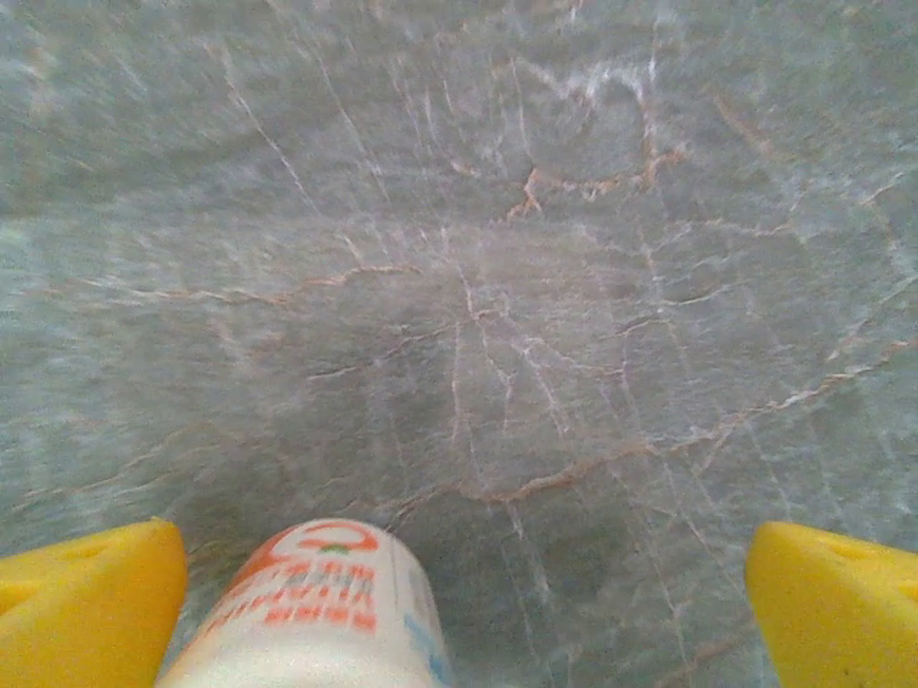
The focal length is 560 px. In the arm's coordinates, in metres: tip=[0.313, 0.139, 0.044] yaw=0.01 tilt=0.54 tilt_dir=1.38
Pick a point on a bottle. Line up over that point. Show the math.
Bottle: at (309, 609)
Going straight down, the gripper lands at: (449, 508)
Offset right in the picture ≈ -0.023 m
Offset up in the picture ≈ -0.002 m
Picture right, in the arm's axes = (cos(yaw), sin(yaw)) = (cos(0.01), sin(0.01)) = (1.000, 0.010)
Picture up, in the arm's axes = (-sin(yaw), cos(yaw)) = (-0.010, 1.000)
Move = offset right * picture right + offset up * picture up = -0.023 * (1.000, 0.010) + (-0.002) * (-0.010, 1.000) = (-0.023, -0.002) m
Target = tip + move = (0.313, 0.139) + (-0.023, -0.002) = (0.290, 0.137) m
Distance to move = sqrt((-0.023)^2 + (-0.002)^2) = 0.023 m
Lined up to begin with (within 0.02 m)? 0.023 >= 0.02, so no
